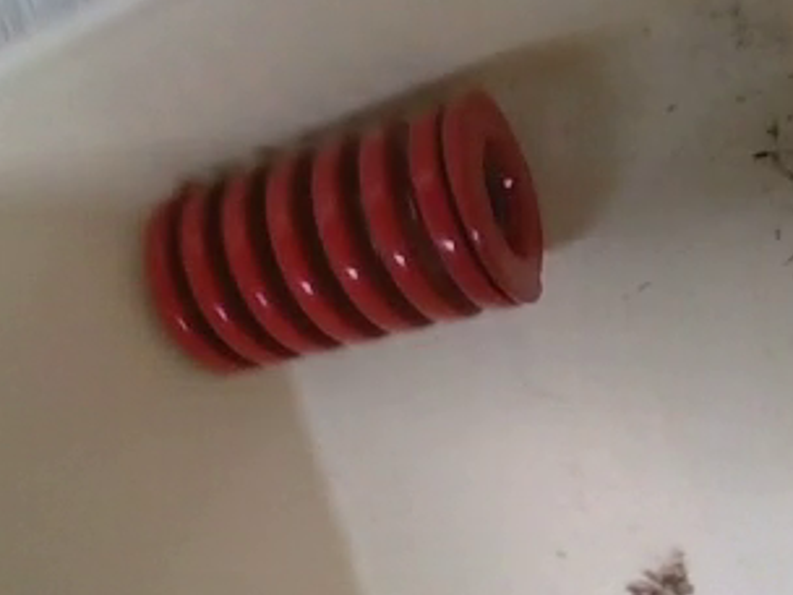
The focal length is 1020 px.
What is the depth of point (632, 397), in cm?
15.4
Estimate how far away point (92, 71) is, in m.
0.11
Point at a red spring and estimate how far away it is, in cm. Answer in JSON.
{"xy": [376, 233], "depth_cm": 13.1}
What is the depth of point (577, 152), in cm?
15.2
